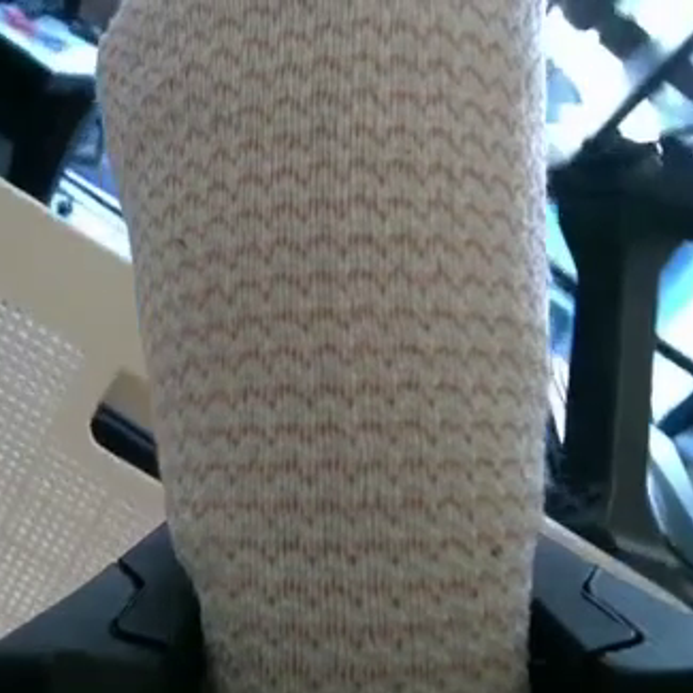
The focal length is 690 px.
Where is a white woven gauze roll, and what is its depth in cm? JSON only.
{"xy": [327, 120], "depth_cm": 6.3}
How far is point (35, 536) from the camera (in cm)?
21.7
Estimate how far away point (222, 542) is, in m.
0.069
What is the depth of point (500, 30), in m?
0.065
